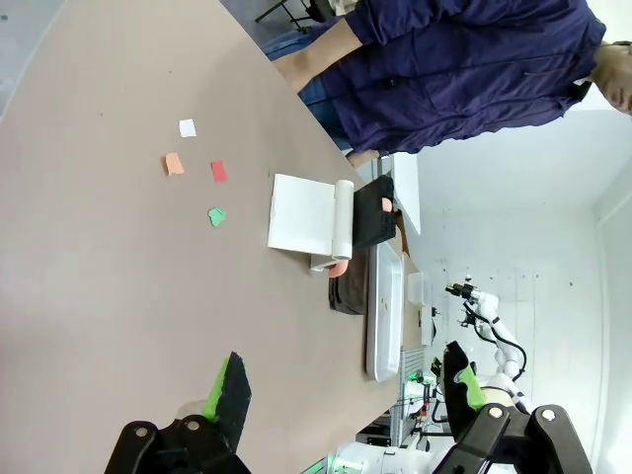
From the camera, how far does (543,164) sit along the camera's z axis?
299.3 cm

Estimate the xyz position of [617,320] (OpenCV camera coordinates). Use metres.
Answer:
(3.083, 0.799, 2.672)

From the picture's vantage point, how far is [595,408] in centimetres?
264.7

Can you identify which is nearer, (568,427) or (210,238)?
(568,427)

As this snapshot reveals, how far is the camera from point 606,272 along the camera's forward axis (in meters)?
3.01

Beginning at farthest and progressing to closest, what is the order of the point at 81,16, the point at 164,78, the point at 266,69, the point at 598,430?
the point at 598,430, the point at 266,69, the point at 164,78, the point at 81,16

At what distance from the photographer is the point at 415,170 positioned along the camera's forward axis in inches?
72.29

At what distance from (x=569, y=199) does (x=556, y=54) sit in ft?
11.83

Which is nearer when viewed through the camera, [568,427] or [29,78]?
[568,427]

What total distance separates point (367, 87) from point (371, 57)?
2.73 inches

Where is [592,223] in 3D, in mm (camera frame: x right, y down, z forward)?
(3138, -213, 3230)

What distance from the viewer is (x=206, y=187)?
34.9 centimetres

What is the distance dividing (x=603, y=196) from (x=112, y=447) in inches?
175.63

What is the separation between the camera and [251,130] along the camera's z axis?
427mm

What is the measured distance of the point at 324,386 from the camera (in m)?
0.58

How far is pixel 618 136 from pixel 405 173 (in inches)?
102.59

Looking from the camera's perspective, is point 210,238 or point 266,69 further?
point 266,69

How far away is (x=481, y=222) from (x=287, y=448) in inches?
154.49

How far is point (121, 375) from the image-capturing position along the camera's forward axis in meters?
0.24

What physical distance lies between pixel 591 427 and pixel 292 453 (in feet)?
13.07

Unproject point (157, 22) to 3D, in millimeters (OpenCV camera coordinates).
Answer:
(-153, -212, 276)

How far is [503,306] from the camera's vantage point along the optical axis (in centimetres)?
347.8

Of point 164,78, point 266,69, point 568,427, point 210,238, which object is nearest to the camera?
point 568,427
